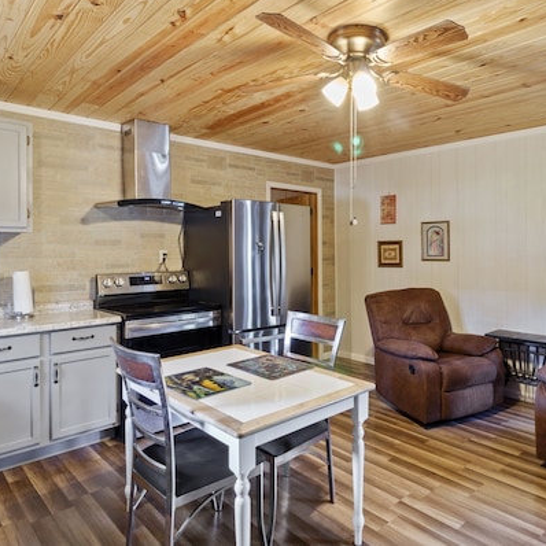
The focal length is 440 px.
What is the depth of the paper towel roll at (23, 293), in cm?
314.6
